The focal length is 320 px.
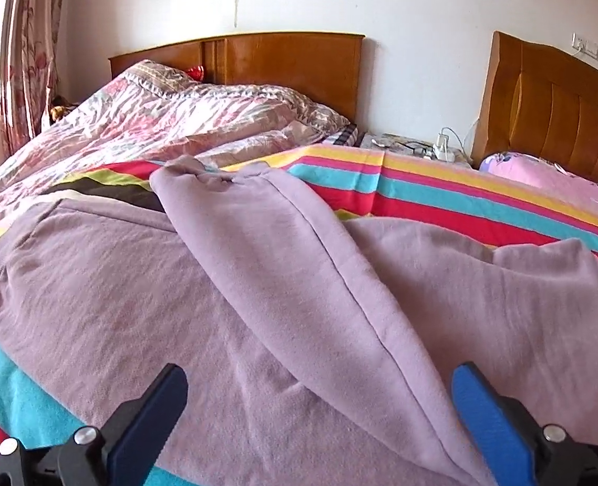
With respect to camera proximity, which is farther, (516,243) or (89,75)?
(89,75)

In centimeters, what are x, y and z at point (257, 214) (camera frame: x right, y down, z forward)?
(-3.6, -2.5, 28.1)

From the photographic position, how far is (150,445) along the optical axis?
0.243ft

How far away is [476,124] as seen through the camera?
1.387 meters

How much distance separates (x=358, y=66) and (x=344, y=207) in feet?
4.395

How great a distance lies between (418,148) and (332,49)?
0.630 m

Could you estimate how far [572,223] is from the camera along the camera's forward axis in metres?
0.365

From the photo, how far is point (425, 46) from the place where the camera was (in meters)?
1.270

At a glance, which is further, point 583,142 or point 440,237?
point 583,142

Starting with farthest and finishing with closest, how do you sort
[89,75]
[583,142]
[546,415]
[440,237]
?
[89,75] → [583,142] → [440,237] → [546,415]

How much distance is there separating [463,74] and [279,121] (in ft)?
3.059

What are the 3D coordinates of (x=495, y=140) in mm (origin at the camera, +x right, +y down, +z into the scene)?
(906, -508, 1271)

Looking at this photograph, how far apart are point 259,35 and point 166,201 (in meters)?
1.498

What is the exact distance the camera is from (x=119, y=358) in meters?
0.163

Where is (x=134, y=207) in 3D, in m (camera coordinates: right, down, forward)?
(-0.165, -0.039, 0.296)

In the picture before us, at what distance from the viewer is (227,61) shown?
149.5 cm

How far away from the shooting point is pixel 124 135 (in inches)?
48.10

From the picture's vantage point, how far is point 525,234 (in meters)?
0.325

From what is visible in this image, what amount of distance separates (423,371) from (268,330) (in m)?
0.088

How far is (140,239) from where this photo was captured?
256 millimetres

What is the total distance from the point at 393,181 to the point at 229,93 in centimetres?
118.5

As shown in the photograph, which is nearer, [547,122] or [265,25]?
[547,122]

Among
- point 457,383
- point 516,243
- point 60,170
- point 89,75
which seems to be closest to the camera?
point 457,383
